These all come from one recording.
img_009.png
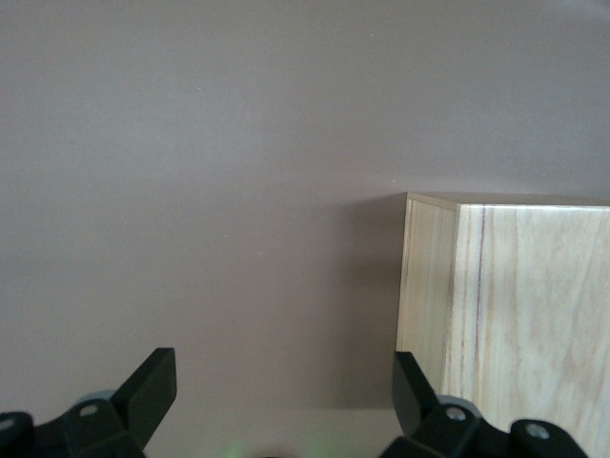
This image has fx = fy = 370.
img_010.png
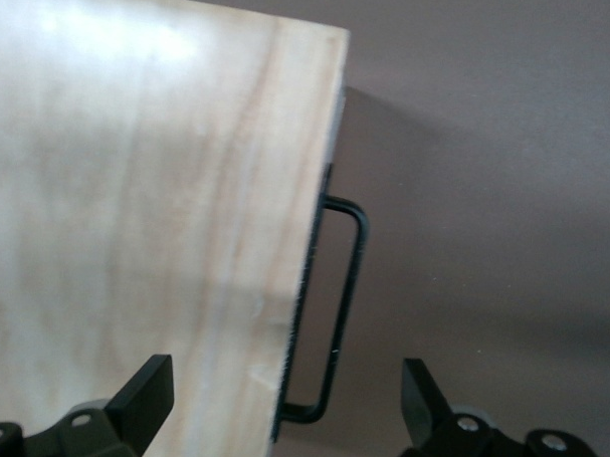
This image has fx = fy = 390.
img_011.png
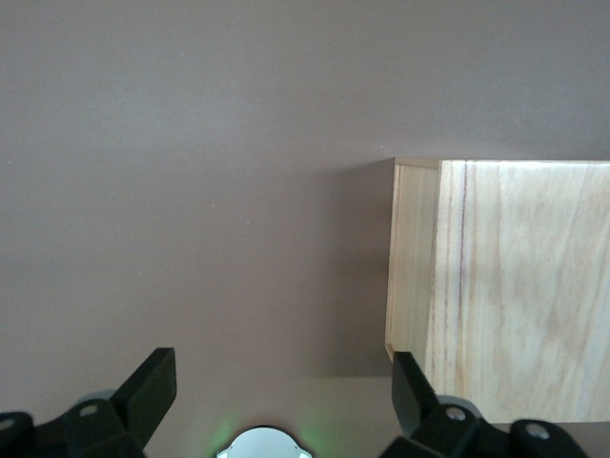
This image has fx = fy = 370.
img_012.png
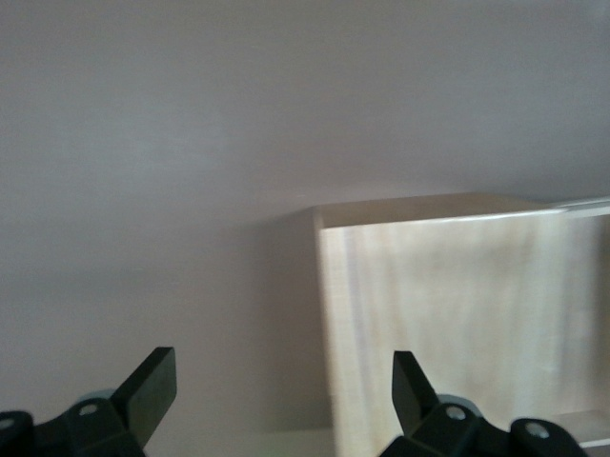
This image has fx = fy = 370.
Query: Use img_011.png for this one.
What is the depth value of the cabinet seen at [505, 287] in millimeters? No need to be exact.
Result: About 447 mm
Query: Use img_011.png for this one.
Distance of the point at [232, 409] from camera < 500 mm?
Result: No
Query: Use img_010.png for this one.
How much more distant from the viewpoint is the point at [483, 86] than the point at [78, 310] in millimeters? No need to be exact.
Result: About 143 mm
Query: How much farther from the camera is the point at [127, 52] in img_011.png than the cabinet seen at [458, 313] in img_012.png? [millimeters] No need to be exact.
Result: 171 mm
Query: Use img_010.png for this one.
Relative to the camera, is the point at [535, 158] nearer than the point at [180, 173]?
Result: No
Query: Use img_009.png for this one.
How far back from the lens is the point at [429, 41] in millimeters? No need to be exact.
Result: About 590 mm
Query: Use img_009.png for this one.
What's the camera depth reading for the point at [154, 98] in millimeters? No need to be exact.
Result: About 594 mm
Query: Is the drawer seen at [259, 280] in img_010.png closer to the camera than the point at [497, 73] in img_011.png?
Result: Yes
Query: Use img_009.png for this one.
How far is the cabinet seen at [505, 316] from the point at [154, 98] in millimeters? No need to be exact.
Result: About 603 mm
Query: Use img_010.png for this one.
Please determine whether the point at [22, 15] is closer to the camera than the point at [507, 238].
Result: Yes
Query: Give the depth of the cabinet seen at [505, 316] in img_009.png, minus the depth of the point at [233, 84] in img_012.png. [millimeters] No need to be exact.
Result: -116 mm
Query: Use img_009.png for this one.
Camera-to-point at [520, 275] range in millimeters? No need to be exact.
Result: About 438 mm
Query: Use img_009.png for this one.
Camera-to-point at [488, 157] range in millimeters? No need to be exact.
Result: About 623 mm
